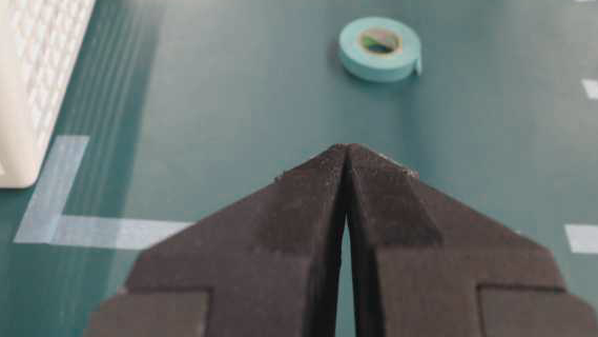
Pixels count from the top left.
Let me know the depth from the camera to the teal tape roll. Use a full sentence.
Along the camera's viewing axis, the teal tape roll is 44.0 cm out.
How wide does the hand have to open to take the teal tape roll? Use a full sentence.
To fit around the teal tape roll, the fingers should spread 5.2 cm.
